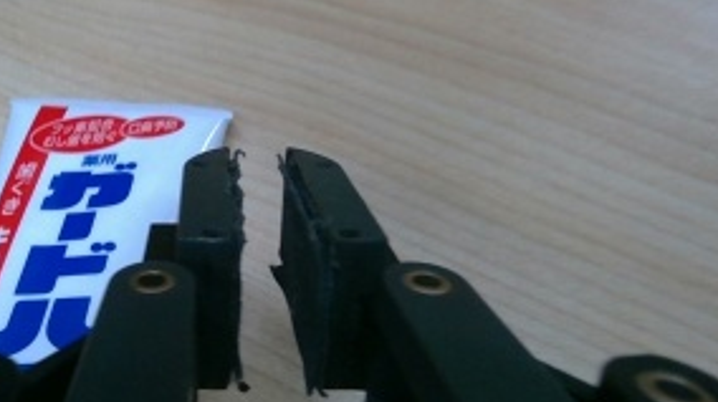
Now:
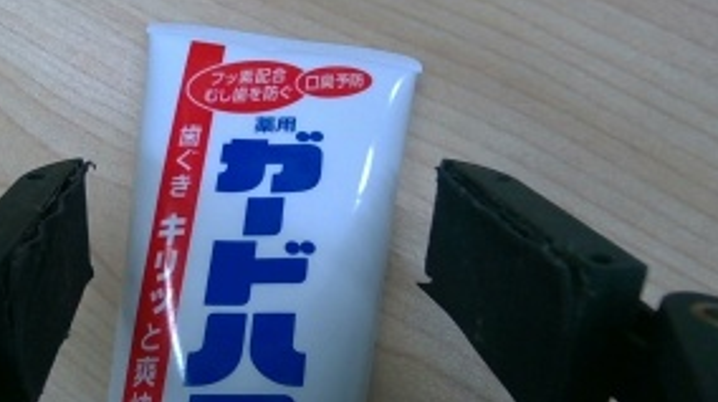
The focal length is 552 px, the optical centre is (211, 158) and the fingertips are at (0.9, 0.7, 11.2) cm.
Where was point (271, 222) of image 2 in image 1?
[83, 229]
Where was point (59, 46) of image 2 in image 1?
out of view
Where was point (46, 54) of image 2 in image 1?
out of view
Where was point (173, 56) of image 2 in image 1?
[25, 118]
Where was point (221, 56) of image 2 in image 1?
[62, 114]
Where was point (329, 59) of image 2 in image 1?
[152, 111]
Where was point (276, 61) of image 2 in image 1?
[107, 115]
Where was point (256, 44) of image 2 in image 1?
[97, 106]
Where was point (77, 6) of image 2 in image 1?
out of view
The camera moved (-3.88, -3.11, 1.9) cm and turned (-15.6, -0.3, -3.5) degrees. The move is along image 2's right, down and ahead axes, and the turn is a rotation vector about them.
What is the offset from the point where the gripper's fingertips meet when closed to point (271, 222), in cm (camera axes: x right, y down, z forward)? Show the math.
In image 1: (83, 229)
Lens distortion: small
Without the rotation = (83, 229) rotated by (15.6, 0.3, 3.5) degrees = (86, 70)
Parallax in x = 86 - 271 = -185 px
Pixels from centre = 86 - 211 = -125 px
Depth = (focal length * move right - pixels from centre * move ahead) / parallax = (552 * (-3.88) - (-125) * 1.9) / (-185) = (-2141.76 - (-237.5)) / (-185) = -1904.26 / (-185) = 10.3 cm
Right of the camera = (x - centre x) * depth / focal length = (271 - 211) * 10.3 / 552 = 1.1 cm
Down from the camera = (y - centre y) * depth / focal length = (222 - 158) * 10.3 / 552 = 1.2 cm
From the fingertips = (right, down, depth) - fingertips = (1.1, 1.2, 10.3) - (0.9, 0.7, 11.2) = (0.2, 0.5, -0.9) cm
Would closing now pinch that exact spot? yes
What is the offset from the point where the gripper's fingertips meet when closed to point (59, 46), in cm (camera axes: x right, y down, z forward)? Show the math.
In image 1: out of view, so can't triangulate
Depth: about 13.5 cm
Right of the camera = (x - centre x) * depth / focal length = (59 - 211) * 13.5 / 552 = -3.7 cm
Down from the camera = (y - centre y) * depth / focal length = (46 - 158) * 13.5 / 552 = -2.7 cm
From the fingertips = (right, down, depth) - fingertips = (-3.7, -2.7, 13.5) - (0.9, 0.7, 11.2) = (-4.6, -3.4, 2.3) cm
Would closing now pinch that exact spot? no
